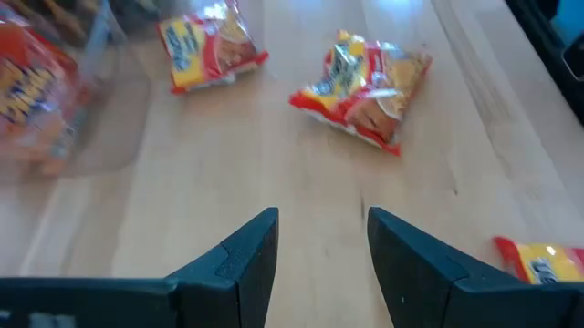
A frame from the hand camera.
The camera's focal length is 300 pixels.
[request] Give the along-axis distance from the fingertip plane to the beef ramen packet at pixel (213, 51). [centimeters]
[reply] 27.9 cm
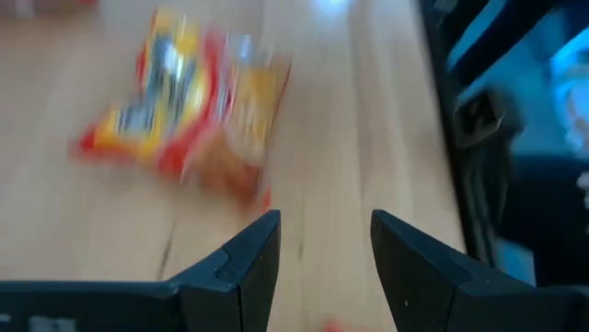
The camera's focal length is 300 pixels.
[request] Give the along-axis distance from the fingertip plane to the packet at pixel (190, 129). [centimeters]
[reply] 9.3 cm
